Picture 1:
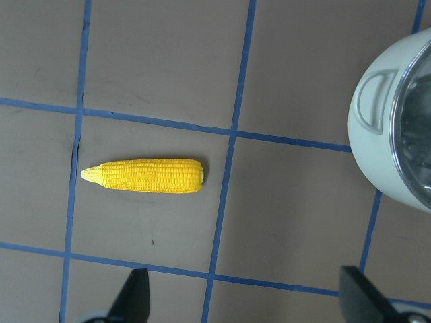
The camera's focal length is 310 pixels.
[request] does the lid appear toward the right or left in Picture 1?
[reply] Right
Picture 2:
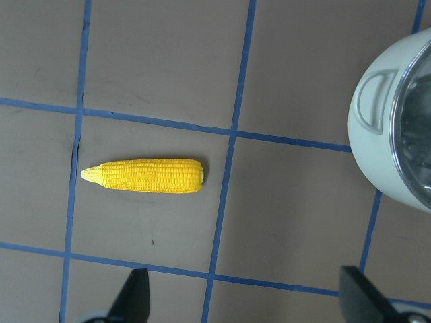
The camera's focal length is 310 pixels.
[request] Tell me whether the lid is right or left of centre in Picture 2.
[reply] Right
